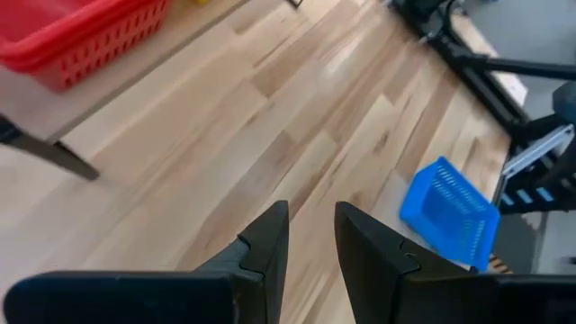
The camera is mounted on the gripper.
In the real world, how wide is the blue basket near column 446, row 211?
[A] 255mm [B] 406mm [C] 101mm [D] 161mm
D
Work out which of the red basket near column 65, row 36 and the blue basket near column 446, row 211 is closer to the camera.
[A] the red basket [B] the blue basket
A
